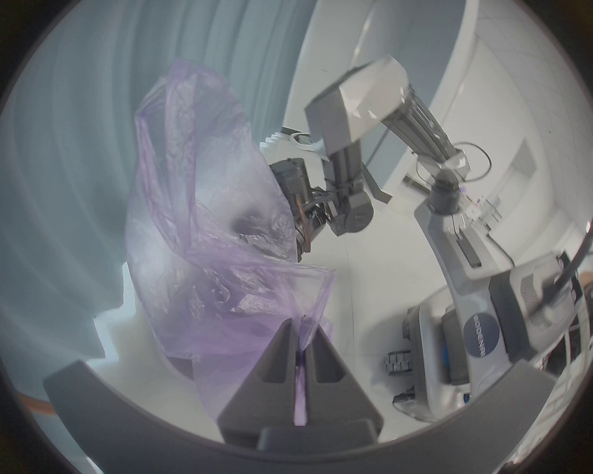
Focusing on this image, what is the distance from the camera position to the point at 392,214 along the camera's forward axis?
3.833 feet

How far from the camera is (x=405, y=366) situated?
0.322m

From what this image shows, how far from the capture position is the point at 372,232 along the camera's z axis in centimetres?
91.3

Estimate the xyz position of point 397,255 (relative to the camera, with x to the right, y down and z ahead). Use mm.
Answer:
(587, 105, 831)

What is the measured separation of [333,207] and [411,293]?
2.502ft

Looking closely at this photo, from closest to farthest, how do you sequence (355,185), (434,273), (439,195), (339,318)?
(355,185), (439,195), (339,318), (434,273)

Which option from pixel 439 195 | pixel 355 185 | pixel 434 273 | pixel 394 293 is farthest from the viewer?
pixel 434 273

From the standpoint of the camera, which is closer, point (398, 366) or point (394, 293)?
point (398, 366)

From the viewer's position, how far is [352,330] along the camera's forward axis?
49.0cm

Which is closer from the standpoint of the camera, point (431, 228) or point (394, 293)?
point (431, 228)

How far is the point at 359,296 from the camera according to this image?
590mm

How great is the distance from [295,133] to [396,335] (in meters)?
2.227

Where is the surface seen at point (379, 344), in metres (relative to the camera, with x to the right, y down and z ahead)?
(0.298, 0.383, 0.466)

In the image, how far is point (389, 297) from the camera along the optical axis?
61.7 cm

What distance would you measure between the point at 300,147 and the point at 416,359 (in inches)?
72.69

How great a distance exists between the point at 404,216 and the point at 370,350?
1175 mm

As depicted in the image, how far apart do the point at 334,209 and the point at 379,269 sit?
649 millimetres

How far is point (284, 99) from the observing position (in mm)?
1407

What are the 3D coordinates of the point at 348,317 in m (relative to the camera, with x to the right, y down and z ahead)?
(0.188, 0.285, 0.519)

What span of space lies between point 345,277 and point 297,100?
2.035 meters

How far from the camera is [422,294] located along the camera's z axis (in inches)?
26.54

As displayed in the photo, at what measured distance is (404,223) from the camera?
1.131 m

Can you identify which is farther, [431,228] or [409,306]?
[409,306]
